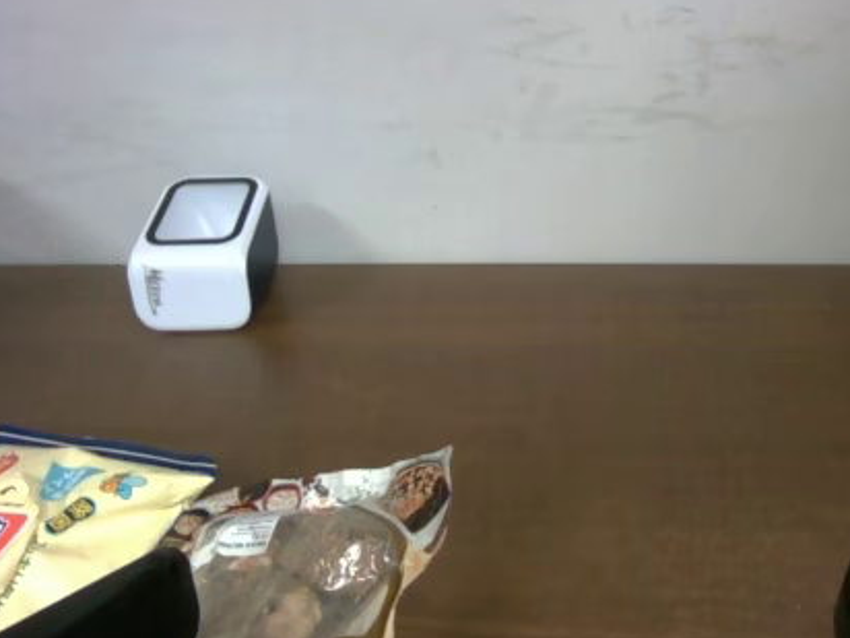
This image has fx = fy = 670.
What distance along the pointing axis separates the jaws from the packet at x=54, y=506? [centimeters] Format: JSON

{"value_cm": 16.7}

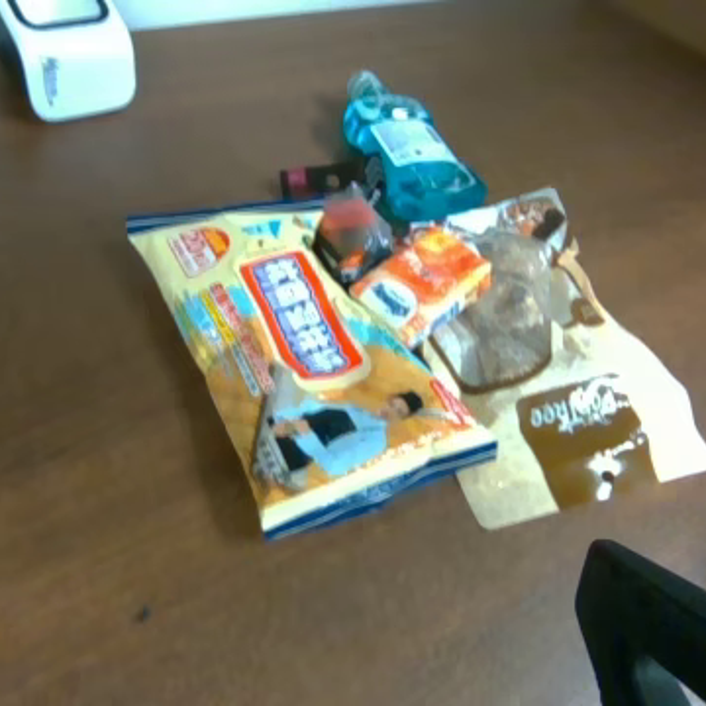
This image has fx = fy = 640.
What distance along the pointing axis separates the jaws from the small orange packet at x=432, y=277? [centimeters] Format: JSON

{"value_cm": 30.5}

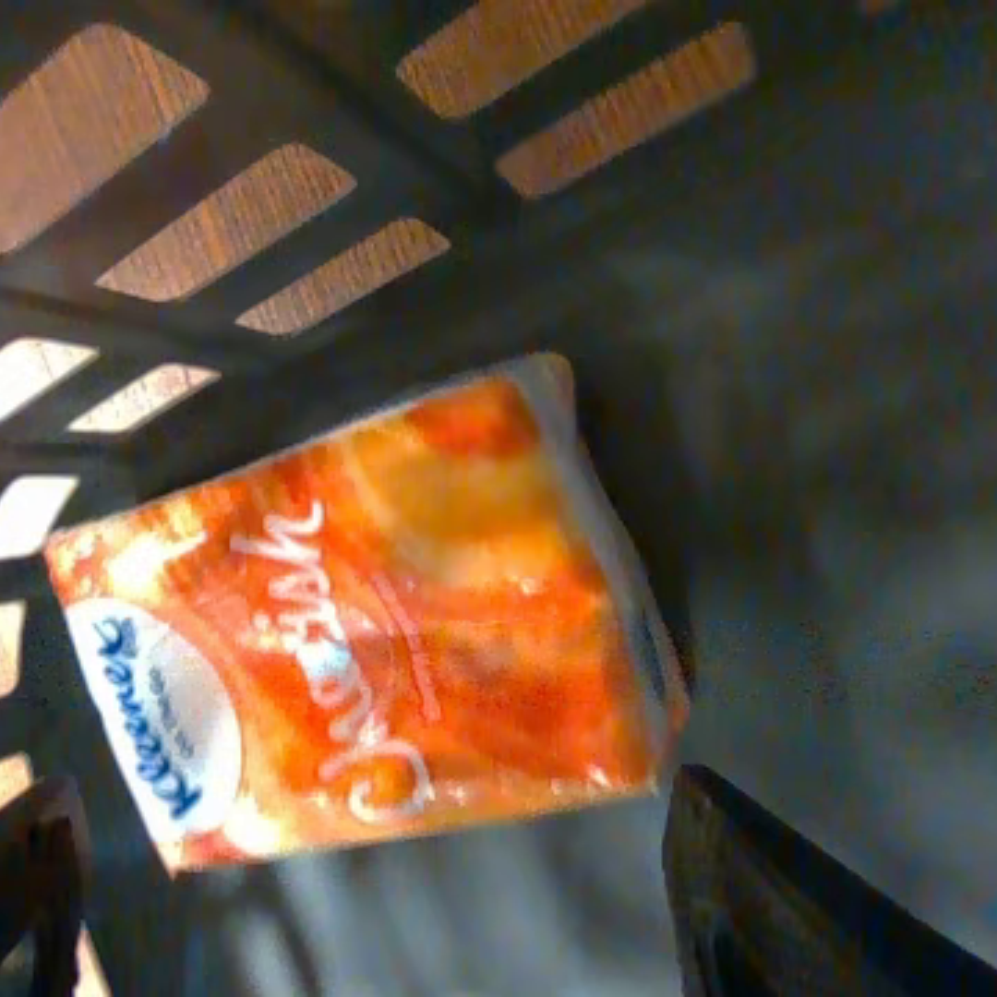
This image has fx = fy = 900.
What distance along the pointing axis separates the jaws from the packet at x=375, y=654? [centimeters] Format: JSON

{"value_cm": 1.8}

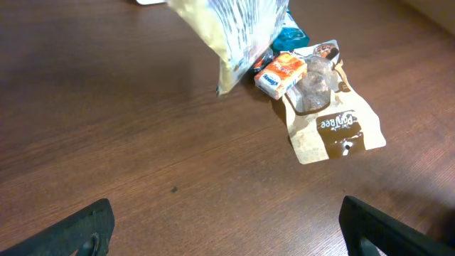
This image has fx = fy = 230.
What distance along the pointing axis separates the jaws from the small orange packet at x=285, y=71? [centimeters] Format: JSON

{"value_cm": 30.8}

